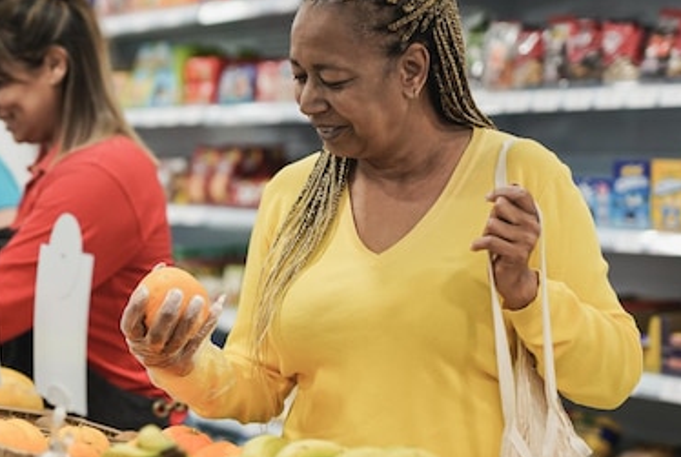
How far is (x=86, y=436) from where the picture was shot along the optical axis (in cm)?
185

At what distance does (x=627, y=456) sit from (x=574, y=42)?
3.96 ft

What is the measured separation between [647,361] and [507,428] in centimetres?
244

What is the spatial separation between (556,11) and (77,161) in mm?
2578

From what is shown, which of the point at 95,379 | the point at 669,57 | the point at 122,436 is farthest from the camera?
the point at 669,57

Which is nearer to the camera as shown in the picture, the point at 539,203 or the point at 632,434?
the point at 539,203

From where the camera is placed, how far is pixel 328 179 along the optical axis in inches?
85.3

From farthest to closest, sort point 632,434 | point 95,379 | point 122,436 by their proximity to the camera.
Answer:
point 632,434
point 95,379
point 122,436

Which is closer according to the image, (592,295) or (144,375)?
(592,295)

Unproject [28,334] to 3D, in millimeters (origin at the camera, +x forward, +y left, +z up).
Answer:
(2885, 595, -202)

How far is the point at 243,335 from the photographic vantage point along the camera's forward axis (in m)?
2.21

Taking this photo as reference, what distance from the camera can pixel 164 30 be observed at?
681 centimetres

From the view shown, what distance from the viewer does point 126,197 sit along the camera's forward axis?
2779 mm

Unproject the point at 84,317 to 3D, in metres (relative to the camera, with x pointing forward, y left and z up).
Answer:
(1.79, 0.30, -0.11)

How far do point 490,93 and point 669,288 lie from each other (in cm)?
83

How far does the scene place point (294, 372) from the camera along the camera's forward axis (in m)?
2.12

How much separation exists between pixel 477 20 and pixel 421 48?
9.22 ft

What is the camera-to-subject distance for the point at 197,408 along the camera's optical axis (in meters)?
2.14

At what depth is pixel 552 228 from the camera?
198cm

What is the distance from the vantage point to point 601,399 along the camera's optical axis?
78.7 inches

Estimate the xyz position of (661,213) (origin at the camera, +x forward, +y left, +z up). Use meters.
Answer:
(4.21, -0.87, 0.04)

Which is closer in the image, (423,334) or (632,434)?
(423,334)

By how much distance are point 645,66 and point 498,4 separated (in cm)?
108
